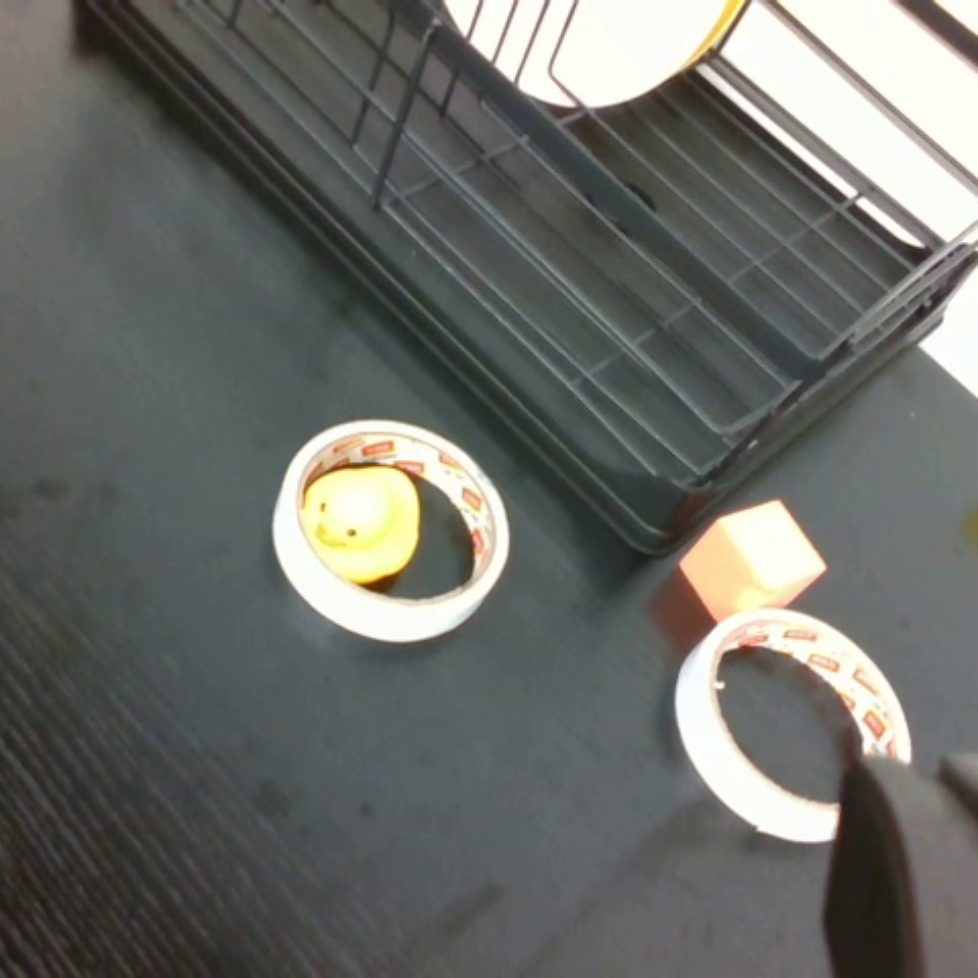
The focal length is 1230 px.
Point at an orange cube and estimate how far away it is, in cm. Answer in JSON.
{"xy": [754, 559], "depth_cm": 51.0}
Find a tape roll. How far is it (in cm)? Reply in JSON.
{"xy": [365, 612], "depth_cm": 46.3}
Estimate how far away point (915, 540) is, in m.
0.59
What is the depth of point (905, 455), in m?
0.62
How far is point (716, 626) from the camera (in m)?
0.51
